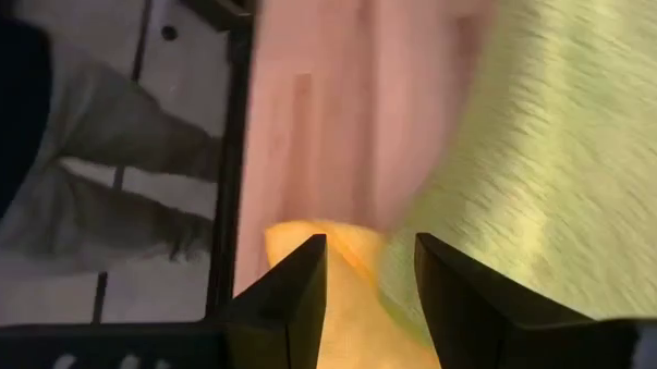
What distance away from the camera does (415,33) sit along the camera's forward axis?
0.205m

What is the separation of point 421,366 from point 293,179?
0.126 metres

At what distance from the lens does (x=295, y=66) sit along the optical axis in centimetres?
24.2

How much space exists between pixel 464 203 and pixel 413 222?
0.089 feet

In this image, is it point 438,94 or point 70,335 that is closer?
point 70,335

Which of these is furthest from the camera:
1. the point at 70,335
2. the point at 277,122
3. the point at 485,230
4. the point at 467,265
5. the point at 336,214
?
the point at 277,122

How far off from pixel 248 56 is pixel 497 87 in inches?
6.90

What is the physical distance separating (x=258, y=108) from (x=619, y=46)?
0.204m

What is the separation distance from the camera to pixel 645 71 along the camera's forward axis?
150mm

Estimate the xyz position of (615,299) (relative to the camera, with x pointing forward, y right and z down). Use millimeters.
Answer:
(140, 118, 48)

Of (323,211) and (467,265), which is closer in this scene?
(467,265)

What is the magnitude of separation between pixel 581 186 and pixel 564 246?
0.091 ft

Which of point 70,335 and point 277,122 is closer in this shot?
point 70,335

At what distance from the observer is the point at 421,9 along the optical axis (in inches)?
8.13

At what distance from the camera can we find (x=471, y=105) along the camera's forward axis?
0.598 ft

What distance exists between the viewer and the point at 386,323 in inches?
6.74

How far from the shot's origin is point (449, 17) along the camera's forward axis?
19.7 centimetres

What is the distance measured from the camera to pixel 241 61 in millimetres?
267

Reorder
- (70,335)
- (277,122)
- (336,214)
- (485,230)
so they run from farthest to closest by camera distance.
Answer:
(277,122) → (336,214) → (485,230) → (70,335)

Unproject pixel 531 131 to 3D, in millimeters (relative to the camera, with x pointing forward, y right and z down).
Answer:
(167, 98, -26)

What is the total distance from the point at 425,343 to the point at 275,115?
0.543 ft

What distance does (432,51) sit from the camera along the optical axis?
198 mm

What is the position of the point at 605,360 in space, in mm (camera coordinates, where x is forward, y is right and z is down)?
(38, 31, 20)
